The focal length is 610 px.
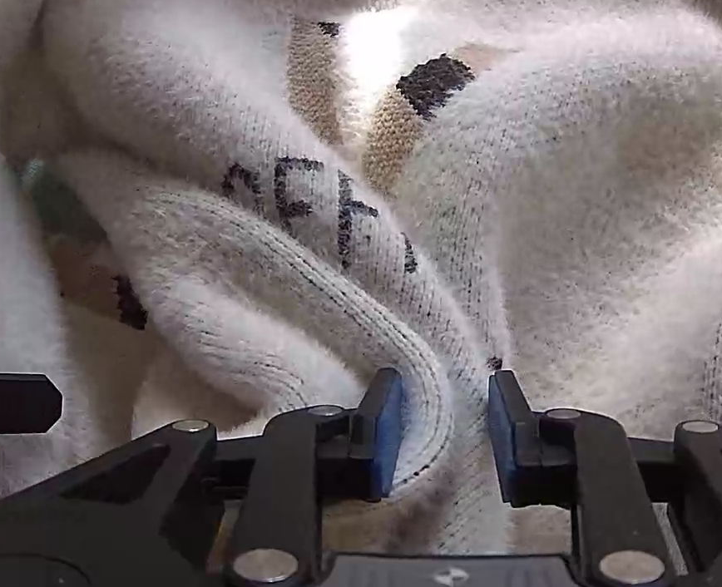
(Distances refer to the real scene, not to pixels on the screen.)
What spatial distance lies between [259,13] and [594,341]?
19.9 centimetres

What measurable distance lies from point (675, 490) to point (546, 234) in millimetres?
145

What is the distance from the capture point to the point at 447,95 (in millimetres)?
220

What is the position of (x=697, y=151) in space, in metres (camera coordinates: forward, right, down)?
(0.221, 0.136, -0.057)

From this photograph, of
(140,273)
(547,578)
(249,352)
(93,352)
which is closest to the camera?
(547,578)

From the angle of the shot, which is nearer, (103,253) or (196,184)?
(196,184)

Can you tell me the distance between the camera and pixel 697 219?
0.704 ft

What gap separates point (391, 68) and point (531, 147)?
72 millimetres

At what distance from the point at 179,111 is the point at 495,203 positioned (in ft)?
0.354

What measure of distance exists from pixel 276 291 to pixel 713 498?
0.113 metres

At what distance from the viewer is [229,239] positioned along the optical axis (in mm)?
160

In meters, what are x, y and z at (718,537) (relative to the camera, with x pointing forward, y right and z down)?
(0.062, 0.042, 0.031)

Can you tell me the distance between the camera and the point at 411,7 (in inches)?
10.36

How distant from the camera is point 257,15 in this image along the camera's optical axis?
0.257 meters

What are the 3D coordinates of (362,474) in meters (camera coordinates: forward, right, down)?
(0.091, 0.000, 0.027)

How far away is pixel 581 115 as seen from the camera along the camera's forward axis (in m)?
0.213

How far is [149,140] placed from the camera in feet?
0.579

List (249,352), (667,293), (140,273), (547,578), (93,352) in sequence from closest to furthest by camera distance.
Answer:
(547,578) < (249,352) < (140,273) < (667,293) < (93,352)

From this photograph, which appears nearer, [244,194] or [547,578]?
[547,578]

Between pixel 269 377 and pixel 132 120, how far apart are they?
0.096 m

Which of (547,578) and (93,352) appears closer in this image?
(547,578)

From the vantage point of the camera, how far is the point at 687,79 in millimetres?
220

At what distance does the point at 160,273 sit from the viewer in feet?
0.539
